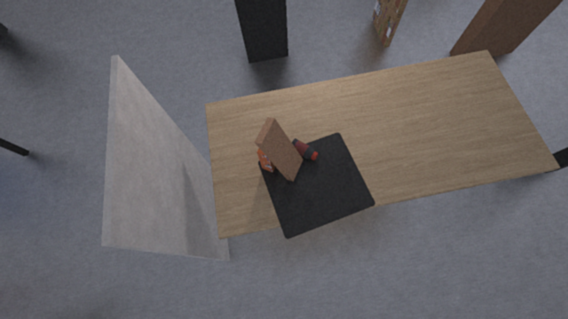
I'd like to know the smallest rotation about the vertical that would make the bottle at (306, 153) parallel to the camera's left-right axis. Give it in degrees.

33 deg

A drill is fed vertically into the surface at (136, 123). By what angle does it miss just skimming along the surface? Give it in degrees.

0 deg

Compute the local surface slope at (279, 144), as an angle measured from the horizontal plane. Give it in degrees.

68 deg

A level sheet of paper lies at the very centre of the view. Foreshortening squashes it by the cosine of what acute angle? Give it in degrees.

22 deg

